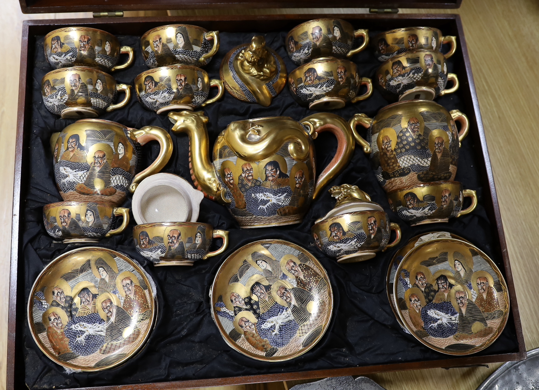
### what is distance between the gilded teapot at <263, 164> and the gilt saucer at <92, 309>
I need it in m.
0.233

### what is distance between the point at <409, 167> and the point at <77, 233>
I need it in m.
0.344

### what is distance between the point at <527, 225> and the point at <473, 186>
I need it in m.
0.100

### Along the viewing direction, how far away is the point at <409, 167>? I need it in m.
0.603

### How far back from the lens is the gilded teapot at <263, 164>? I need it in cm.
57.2

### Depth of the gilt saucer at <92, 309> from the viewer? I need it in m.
0.602

